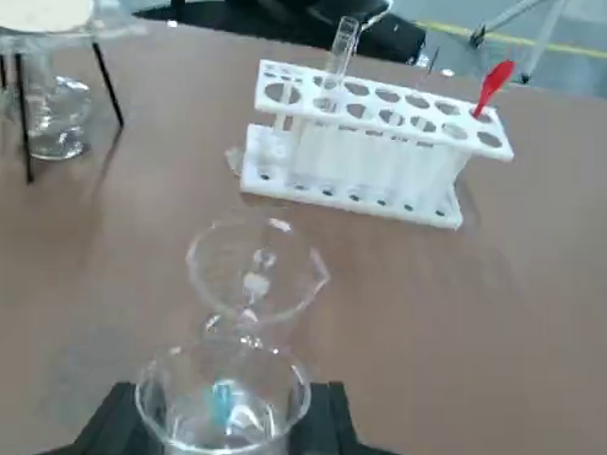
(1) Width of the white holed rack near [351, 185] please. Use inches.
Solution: roughly 4.6 in
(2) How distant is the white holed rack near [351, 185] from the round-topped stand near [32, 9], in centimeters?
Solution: I get 30.8 cm.
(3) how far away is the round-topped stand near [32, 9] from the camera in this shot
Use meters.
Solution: That's 0.347 m.
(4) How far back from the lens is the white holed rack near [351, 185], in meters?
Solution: About 0.470 m.
